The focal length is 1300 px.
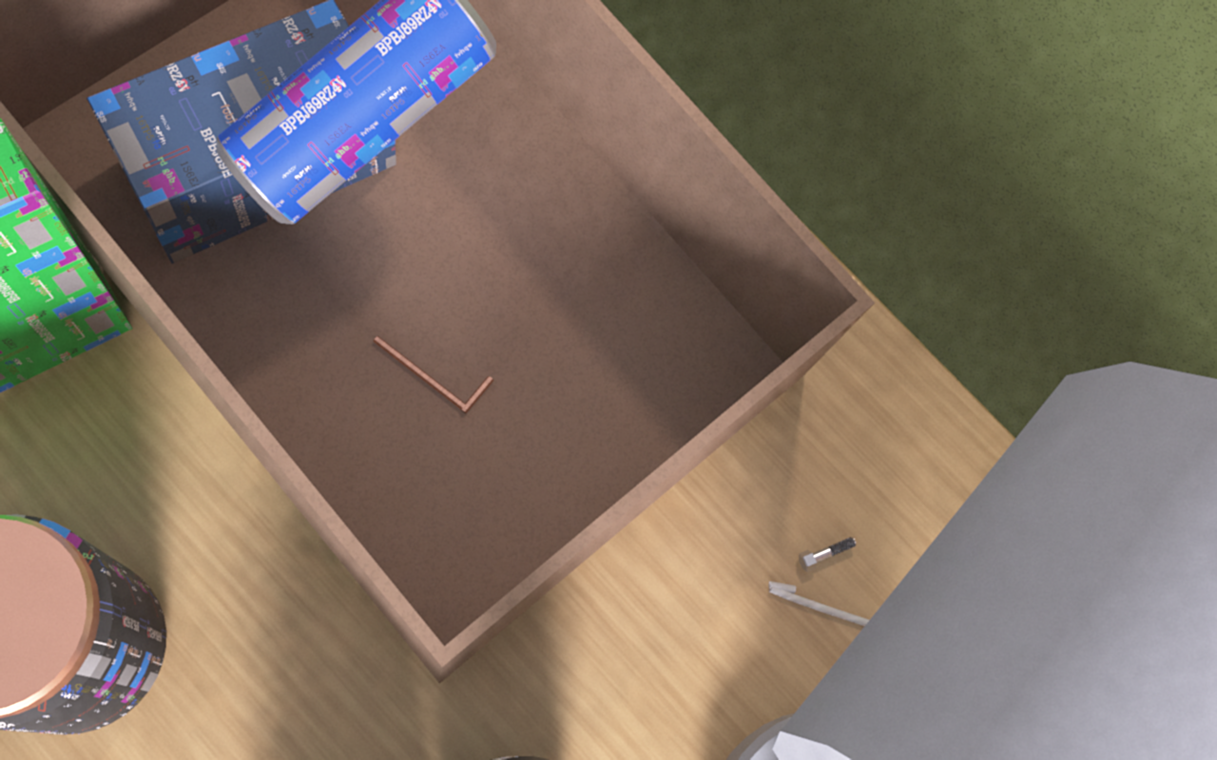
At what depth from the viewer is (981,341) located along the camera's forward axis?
1.220m

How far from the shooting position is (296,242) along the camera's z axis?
27.77 inches

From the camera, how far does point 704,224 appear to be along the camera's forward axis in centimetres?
69.2

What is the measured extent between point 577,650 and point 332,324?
21.6cm

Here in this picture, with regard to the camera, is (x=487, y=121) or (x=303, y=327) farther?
(x=487, y=121)

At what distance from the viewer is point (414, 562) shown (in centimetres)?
66.6

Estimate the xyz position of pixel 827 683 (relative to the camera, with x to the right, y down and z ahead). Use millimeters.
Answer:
(45, 62, 266)

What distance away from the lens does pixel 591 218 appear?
2.404ft

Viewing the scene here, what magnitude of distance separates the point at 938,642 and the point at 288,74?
19.94 inches

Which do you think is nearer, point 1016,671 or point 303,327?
point 1016,671

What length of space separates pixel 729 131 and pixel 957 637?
111.3 centimetres

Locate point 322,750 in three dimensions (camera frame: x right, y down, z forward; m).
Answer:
(-0.140, 0.182, 0.637)

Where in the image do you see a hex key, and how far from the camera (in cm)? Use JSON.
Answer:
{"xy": [432, 381], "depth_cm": 69.0}

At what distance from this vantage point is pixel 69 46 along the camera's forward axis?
0.674m

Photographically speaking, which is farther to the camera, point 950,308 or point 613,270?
point 950,308

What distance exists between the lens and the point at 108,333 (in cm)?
67.2

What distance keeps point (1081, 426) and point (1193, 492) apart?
2.9 centimetres

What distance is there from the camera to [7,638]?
500mm
